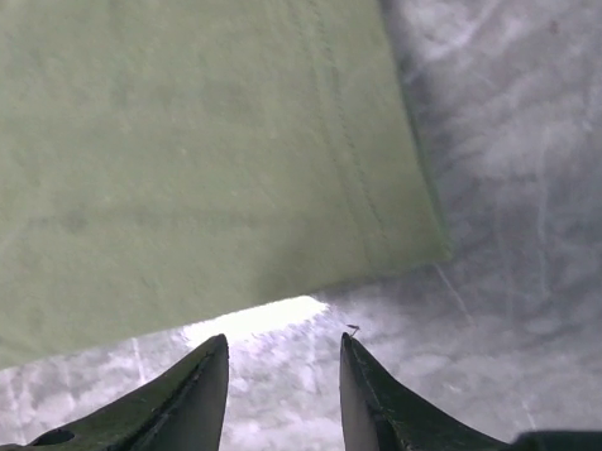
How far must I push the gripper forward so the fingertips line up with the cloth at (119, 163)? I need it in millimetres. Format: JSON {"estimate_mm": 64}
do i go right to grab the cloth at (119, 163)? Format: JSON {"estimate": false}
